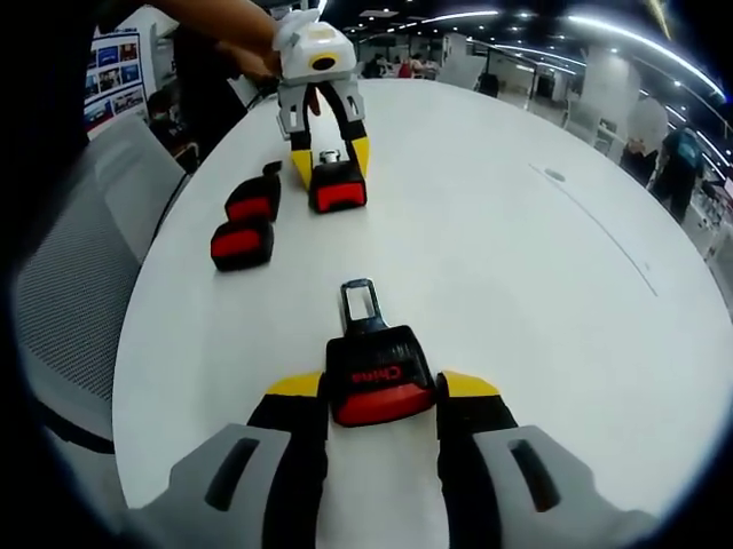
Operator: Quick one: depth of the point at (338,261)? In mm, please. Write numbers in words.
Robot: one hundred eighty-five millimetres
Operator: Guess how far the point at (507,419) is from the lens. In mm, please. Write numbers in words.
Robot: sixty-one millimetres
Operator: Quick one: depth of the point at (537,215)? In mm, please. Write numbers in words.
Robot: two hundred twenty-one millimetres
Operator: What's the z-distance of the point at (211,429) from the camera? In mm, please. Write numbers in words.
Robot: ninety-nine millimetres
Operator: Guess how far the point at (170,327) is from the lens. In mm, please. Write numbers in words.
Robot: one hundred forty-four millimetres
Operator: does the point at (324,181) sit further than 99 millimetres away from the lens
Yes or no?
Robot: yes
